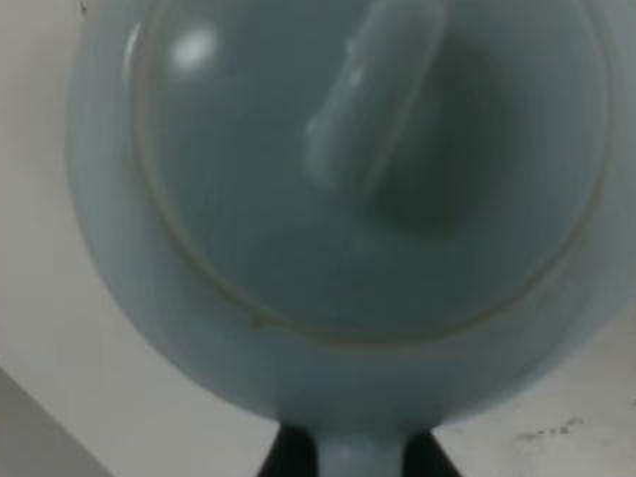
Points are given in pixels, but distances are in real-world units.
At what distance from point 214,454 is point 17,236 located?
120 mm

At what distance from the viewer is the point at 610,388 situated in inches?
9.62

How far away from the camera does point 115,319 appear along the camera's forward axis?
0.342m

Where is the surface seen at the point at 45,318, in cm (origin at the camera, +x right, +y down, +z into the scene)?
(-11.3, 3.3, 36.6)

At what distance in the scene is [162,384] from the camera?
355mm

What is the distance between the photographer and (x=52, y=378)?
396 mm

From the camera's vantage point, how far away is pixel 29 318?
1.223ft

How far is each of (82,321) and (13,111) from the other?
9.6 cm

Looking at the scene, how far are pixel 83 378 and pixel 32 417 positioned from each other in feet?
0.178

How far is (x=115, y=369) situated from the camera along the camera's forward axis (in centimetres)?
36.6

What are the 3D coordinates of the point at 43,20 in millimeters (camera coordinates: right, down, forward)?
(-82, -65, 265)

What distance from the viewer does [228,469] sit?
368 mm

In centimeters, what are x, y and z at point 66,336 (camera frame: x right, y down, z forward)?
(-10.5, 4.1, 36.8)

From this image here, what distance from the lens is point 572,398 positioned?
0.253 metres

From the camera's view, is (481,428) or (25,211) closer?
(481,428)

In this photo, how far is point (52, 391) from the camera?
0.402 m

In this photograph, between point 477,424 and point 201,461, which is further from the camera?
point 201,461

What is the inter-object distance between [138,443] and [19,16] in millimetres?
201

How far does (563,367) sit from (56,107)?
0.582ft

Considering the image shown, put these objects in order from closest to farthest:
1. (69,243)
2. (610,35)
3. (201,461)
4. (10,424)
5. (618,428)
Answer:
1. (610,35)
2. (618,428)
3. (69,243)
4. (201,461)
5. (10,424)

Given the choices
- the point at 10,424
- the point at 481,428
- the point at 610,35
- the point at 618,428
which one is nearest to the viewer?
the point at 610,35

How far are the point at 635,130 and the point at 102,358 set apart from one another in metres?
0.248

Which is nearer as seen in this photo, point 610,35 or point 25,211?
point 610,35
